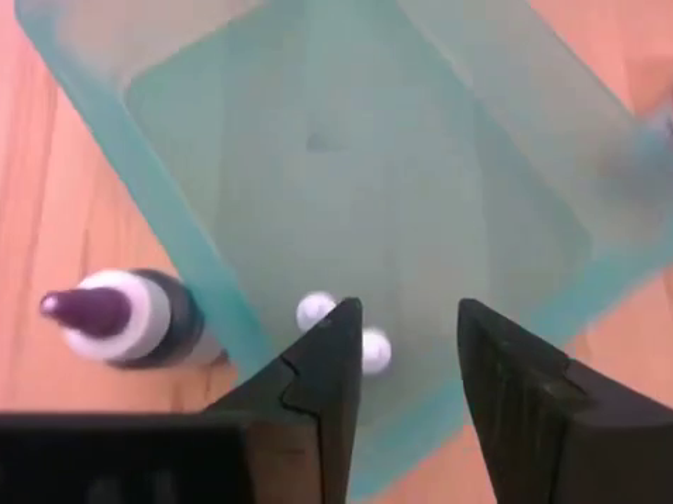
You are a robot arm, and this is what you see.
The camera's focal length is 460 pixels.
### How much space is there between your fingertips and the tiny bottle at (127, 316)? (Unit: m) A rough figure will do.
0.09 m

